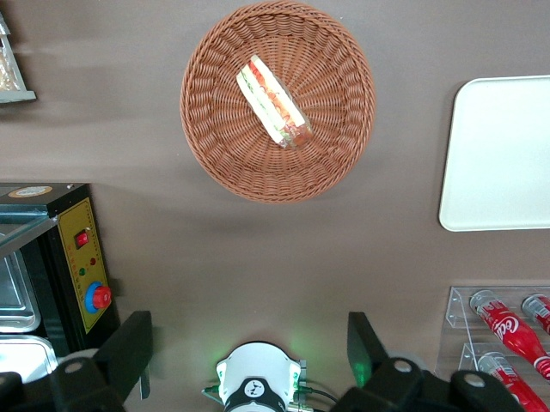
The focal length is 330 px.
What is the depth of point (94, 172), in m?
0.60
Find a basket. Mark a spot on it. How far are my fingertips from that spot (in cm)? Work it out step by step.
Where the fingertips would meet: pixel (252, 317), depth ~ 16.3 cm
Basket: pixel (306, 47), depth ~ 51.2 cm
Ahead = object depth - fingertip depth = 51.2 - 16.3 = 34.9 cm
Right of the fingertips ~ 5.7 cm
Down from the fingertips ~ -30.4 cm
Distance = sqrt(ahead**2 + right**2 + down**2) = sqrt(34.9**2 + 5.7**2 + (-30.4)**2) = 46.6 cm
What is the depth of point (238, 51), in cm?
51.5
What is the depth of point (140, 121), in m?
0.57
